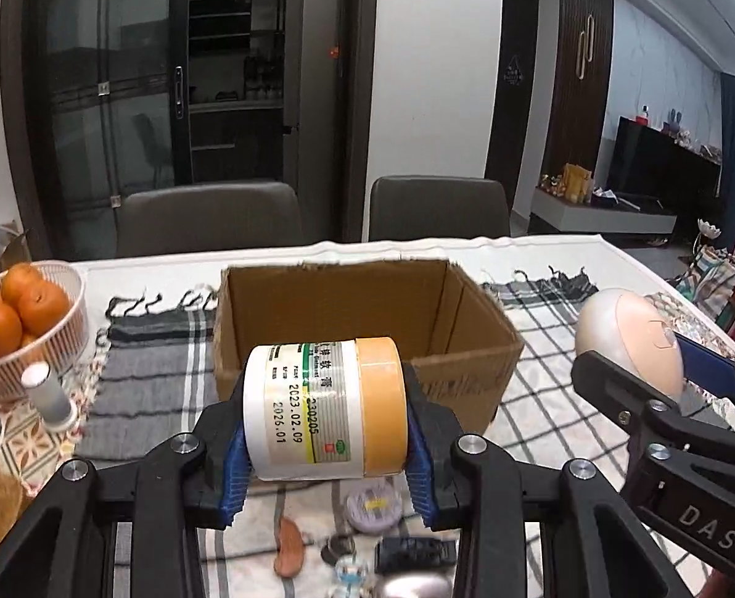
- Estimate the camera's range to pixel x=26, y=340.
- 1.0 ft
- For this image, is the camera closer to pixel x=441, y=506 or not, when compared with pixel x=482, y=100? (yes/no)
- yes
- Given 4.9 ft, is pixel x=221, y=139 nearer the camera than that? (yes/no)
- no
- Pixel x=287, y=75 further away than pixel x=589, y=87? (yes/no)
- no
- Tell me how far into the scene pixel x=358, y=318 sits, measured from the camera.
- 1.3 ft
